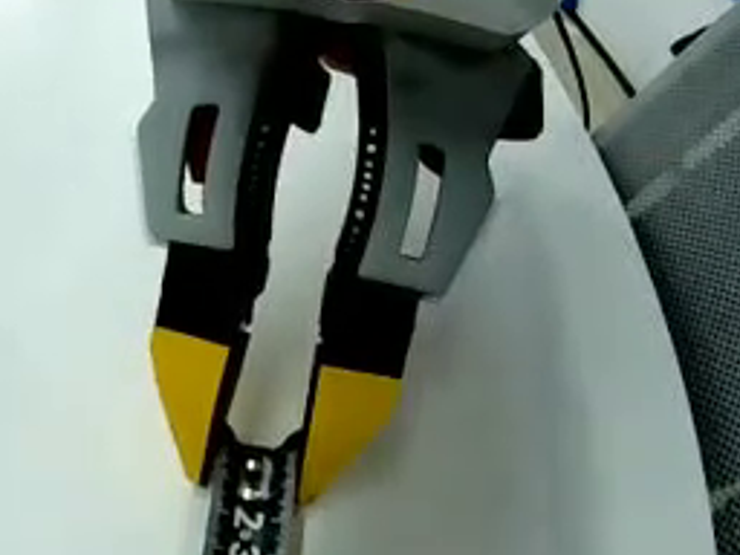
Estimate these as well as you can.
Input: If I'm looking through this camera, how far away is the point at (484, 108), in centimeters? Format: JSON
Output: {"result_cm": 13.6}
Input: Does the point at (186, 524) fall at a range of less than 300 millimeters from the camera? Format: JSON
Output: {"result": true}
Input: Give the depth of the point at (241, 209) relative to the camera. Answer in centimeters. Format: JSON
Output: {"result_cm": 14.8}
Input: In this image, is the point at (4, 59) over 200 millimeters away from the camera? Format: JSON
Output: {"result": true}
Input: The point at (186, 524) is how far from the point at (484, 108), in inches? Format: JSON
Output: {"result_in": 5.5}
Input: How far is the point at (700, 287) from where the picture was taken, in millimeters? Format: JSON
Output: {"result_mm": 316}
